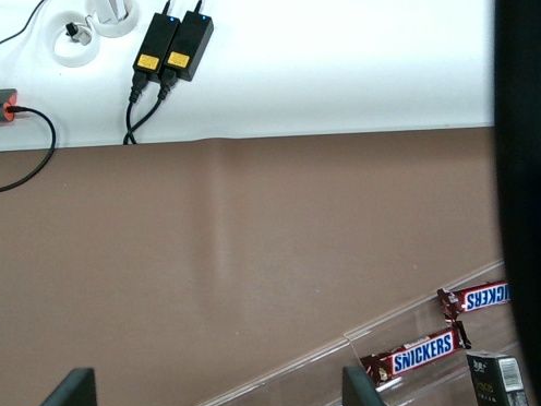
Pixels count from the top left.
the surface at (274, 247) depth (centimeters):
61
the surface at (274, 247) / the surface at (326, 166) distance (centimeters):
15
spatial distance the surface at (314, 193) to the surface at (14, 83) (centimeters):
49
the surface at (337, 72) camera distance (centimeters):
69
